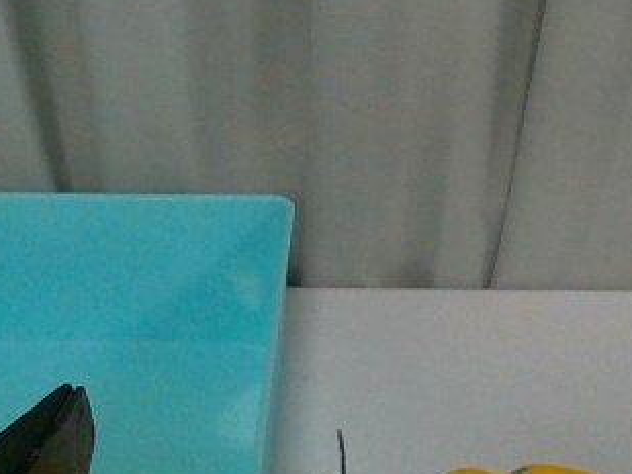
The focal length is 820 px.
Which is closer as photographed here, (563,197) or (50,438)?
(50,438)

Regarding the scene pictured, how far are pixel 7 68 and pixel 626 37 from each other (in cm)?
34.1

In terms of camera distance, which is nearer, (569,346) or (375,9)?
(375,9)

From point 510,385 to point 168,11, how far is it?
286 millimetres

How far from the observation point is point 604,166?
0.490 metres

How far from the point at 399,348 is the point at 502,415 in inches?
3.05

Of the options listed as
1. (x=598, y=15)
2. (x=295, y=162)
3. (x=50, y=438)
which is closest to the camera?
(x=50, y=438)

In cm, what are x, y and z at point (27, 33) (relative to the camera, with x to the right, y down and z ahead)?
(-16.0, -11.3, 45.5)

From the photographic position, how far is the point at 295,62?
0.469 metres

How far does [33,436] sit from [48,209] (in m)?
0.386

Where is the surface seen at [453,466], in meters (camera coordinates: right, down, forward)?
(0.072, 0.120, 0.426)

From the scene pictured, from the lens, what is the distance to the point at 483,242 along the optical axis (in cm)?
53.6

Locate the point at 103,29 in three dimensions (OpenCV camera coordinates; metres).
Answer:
(-0.115, -0.113, 0.443)

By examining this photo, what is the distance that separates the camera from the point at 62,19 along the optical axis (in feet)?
1.496

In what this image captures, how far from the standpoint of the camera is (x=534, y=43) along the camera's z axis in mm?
464

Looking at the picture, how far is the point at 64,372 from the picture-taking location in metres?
0.478

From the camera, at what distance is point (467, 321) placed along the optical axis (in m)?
0.528

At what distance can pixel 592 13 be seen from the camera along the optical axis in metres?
0.428

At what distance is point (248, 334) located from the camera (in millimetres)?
493

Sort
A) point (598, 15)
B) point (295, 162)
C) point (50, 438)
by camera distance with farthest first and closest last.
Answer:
point (295, 162) > point (598, 15) > point (50, 438)

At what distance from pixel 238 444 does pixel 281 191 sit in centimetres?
16.4

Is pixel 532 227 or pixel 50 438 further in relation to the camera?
pixel 532 227

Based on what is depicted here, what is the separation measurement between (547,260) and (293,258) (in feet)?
0.554
